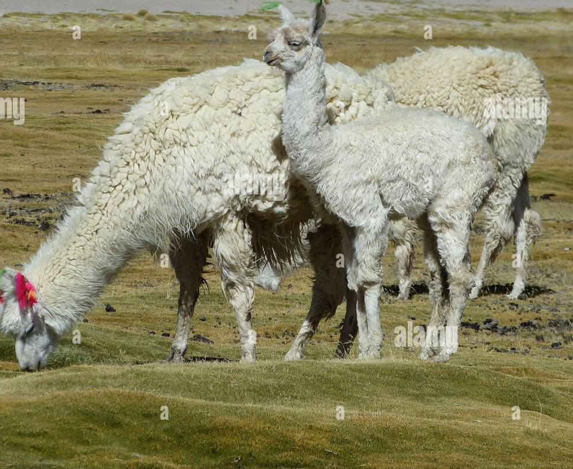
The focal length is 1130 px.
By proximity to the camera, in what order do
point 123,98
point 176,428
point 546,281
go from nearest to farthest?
point 176,428 → point 546,281 → point 123,98

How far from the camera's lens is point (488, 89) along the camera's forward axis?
1897cm

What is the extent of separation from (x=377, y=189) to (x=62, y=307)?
3.50m

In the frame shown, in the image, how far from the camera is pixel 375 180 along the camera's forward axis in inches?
469

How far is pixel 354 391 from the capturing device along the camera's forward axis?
11.4 meters

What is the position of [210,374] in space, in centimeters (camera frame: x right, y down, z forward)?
(-75, 139, 1125)

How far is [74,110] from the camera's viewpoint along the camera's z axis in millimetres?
49341

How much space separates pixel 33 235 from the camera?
26.2 meters

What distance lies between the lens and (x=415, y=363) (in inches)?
491

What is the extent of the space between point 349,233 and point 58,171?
25.9 m

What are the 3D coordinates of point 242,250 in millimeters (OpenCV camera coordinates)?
(-451, 161, 11544)

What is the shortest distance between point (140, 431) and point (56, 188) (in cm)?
2442

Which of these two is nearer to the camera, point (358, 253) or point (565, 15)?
point (358, 253)

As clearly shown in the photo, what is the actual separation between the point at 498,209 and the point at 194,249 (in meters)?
9.11

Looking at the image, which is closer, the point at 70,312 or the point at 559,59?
the point at 70,312

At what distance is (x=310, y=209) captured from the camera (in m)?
12.3

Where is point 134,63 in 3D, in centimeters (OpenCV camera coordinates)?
(-879, -989, 6515)

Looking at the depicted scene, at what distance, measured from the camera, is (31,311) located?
10.6 m

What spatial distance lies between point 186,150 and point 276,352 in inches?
166

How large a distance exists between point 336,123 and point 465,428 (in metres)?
3.81

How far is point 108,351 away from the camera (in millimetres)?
14073

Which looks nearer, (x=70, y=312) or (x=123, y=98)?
(x=70, y=312)

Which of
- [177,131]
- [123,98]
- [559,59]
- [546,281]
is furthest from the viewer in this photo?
[559,59]
